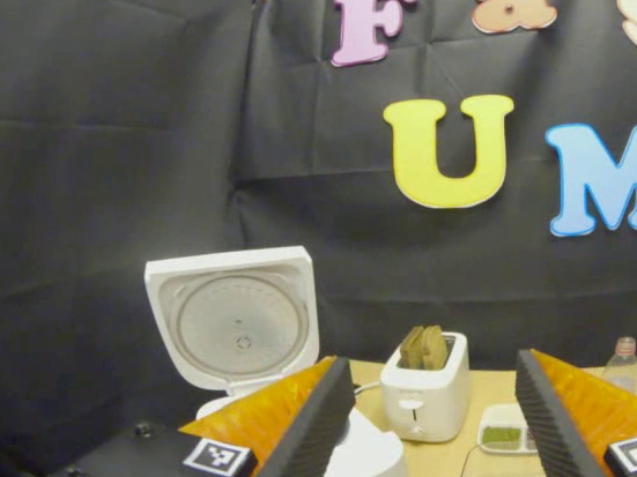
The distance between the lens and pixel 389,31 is 95 cm.
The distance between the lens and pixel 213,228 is 119 cm.
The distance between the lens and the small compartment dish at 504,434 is 56 cm.
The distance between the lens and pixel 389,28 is 95 cm.
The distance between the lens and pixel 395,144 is 97 cm.
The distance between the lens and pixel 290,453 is 9 cm.
